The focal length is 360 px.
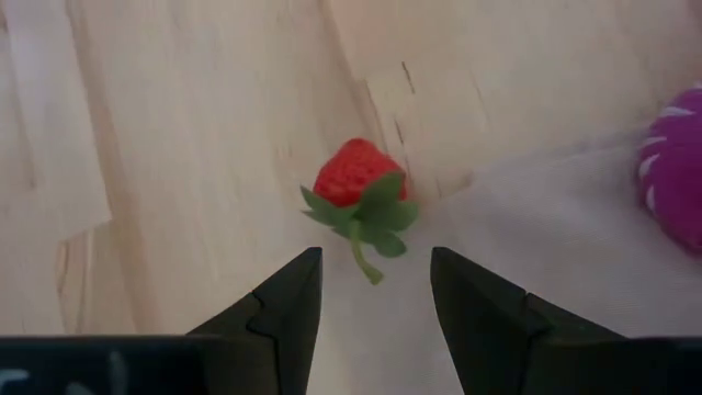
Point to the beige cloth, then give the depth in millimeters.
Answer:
[570,252], 113 millimeters

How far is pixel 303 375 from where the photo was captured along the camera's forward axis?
3.17 inches

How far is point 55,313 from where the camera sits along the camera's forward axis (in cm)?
18.8

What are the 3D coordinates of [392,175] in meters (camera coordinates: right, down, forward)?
(0.014, -0.008, 0.114)

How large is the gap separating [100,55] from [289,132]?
0.124 meters

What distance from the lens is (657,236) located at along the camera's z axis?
0.103m

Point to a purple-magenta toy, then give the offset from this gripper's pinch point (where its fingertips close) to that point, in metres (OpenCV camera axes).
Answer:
[675,165], offset (0.074, -0.028, -0.018)

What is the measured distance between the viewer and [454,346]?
3.57 inches

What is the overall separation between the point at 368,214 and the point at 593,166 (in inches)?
3.00

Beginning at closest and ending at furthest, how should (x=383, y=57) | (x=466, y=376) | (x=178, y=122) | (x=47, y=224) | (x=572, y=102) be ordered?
(x=466, y=376) → (x=572, y=102) → (x=383, y=57) → (x=178, y=122) → (x=47, y=224)

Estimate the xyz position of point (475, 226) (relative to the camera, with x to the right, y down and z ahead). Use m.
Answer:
(0.044, 0.009, 0.124)

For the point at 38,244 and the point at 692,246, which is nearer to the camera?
the point at 692,246

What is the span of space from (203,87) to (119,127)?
0.054m

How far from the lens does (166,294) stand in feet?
0.553

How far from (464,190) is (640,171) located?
0.165ft

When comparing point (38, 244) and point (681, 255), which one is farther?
point (38, 244)

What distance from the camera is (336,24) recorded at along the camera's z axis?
0.500 feet

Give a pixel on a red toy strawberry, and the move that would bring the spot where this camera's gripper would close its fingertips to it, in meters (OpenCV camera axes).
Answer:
(353, 176), offset (-0.009, -0.026, 0.006)

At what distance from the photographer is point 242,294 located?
15.7 centimetres

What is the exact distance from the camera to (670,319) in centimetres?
10.0
